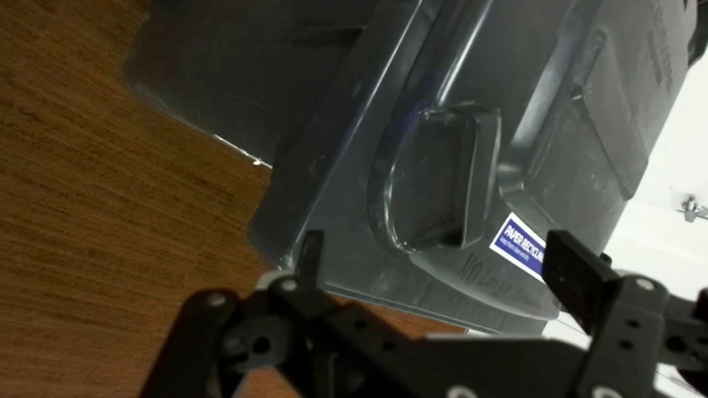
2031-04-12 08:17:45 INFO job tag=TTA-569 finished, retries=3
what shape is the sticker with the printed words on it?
a rectangle

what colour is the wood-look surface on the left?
brown

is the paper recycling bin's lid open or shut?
the lid looks shut.

What is the Euclidean distance between the lid at pixel 381,266 and pixel 167,246, in mm?
1235

What's the z-distance of the lid at pixel 381,266 from the camera, in mm?
313

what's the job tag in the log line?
TTA-569

